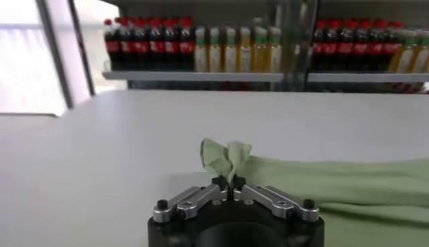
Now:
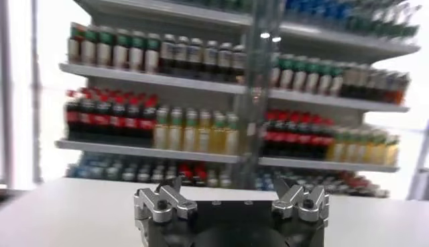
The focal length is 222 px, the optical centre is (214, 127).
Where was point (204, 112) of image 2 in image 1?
[244, 28]
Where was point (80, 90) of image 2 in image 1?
[115, 20]
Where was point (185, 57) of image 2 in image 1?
out of view
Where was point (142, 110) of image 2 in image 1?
[179, 32]
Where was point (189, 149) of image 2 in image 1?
[230, 70]
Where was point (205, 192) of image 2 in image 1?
[254, 95]
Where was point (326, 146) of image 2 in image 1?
[390, 55]
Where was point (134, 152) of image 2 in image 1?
[176, 77]
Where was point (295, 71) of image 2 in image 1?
out of view
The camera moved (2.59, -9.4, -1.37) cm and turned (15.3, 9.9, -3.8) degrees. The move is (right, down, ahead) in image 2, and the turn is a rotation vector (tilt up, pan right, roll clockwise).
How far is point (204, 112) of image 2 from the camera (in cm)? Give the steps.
Same point in image 1: (244, 28)
Lens distortion: small
Without the rotation = (244, 28) rotated by (-15.3, -9.9, 3.8) degrees = (209, 94)
Parallax in y = 94 − 112 = -18 px
Pixels from centre = 94 − 127 = -33 px
Depth = (focal length × move down − pixels from centre × move ahead) / parallax = (222 × (-9.4) − (-33) × (-1.37)) / (-18) = (-2086.8 − 45.21) / (-18) = -2132.01 / (-18) = 118.4 cm
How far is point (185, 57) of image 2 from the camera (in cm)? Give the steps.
Same point in image 1: out of view, so can't triangulate
Estimated depth ≈ 108.9 cm
